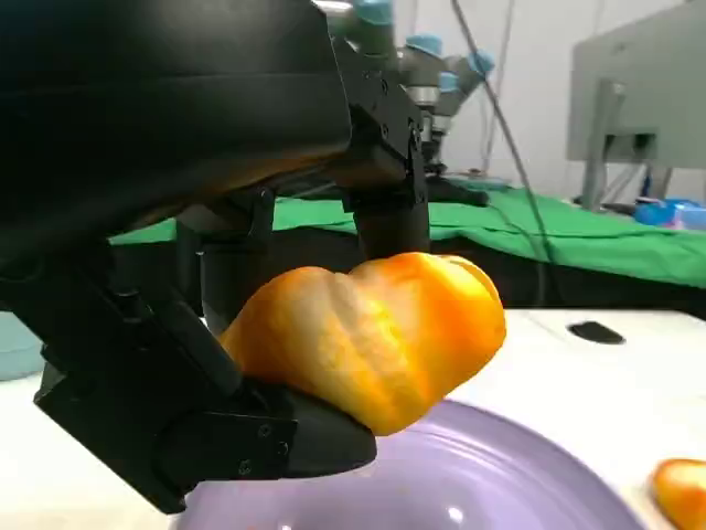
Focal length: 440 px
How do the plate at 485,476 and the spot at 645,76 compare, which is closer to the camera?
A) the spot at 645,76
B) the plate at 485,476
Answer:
B
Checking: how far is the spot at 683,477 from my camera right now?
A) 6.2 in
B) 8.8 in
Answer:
B
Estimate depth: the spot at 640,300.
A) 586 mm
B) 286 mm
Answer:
A
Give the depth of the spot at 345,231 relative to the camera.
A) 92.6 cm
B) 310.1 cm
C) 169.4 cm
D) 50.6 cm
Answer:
D
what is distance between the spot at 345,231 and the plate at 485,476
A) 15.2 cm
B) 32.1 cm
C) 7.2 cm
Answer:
B
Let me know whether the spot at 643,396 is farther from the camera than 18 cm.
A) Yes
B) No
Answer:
A
